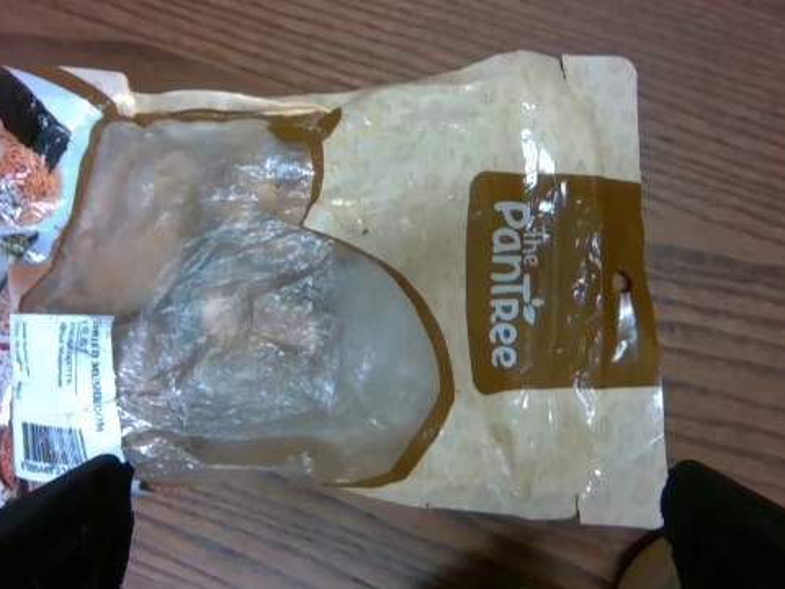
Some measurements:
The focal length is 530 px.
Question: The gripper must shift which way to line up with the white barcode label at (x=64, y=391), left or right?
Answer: Left

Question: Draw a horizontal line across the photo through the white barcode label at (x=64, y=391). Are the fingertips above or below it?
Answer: Below

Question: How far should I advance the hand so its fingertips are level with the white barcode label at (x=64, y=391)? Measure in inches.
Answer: Around 2.0in

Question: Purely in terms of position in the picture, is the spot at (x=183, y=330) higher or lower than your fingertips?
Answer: Higher

